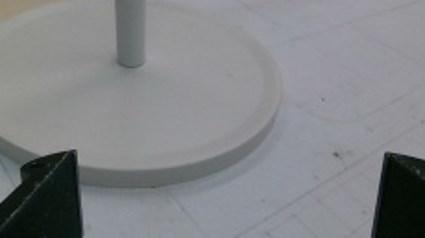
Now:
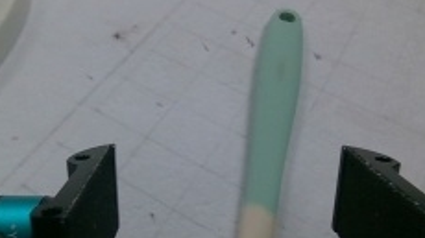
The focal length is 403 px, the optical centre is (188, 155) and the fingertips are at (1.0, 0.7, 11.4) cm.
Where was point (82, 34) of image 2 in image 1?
[311, 145]
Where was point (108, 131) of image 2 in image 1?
[325, 218]
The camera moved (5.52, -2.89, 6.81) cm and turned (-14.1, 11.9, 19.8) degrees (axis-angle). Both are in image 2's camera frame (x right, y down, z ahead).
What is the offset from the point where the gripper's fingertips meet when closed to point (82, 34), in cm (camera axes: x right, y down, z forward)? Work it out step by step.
Match in image 1: (311, 145)
Lens distortion: small
Without the rotation = (311, 145) rotated by (14.1, -11.9, -19.8) degrees = (201, 19)
Shift in x = 201 − 82 = 119 px
Pixels from centre = 201 − 188 = 13 px
Depth = (focal length × move right − pixels from centre × move ahead) ÷ shift = (403 × 5.52 − 13 × 6.81) ÷ 119 = (2224.56 − 88.53) ÷ 119 = 2136.03 ÷ 119 = 17.9 cm
Right of the camera = (x − centre x) × depth ÷ focal length = (82 − 188) × 17.9 ÷ 403 = -4.7 cm
Down from the camera = (y − centre y) × depth ÷ focal length = (34 − 155) × 17.9 ÷ 403 = -5.4 cm
From the fingertips = (right, down, depth) − fingertips = (-4.7, -5.4, 17.9) − (1.0, 0.7, 11.4) = (-5.7, -6.1, 6.5) cm
Between the fingers? no
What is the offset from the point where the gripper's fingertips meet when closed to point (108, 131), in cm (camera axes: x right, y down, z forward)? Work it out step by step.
Match in image 1: (325, 218)
Lens distortion: small
Without the rotation = (325, 218) rotated by (14.1, -11.9, -19.8) degrees = (234, 85)
Shift in x = 234 − 108 = 126 px
Pixels from centre = 234 − 188 = 46 px
Depth = (focal length × move right − pixels from centre × move ahead) ÷ shift = (403 × 5.52 − 46 × 6.81) ÷ 126 = (2224.56 − 313.26) ÷ 126 = 1911.3 ÷ 126 = 15.2 cm
Right of the camera = (x − centre x) × depth ÷ focal length = (108 − 188) × 15.2 ÷ 403 = -3.0 cm
Down from the camera = (y − centre y) × depth ÷ focal length = (131 − 155) × 15.2 ÷ 403 = -0.9 cm
From the fingertips = (right, down, depth) − fingertips = (-3.0, -0.9, 15.2) − (1.0, 0.7, 11.4) = (-4.0, -1.6, 3.8) cm
Between the fingers? no
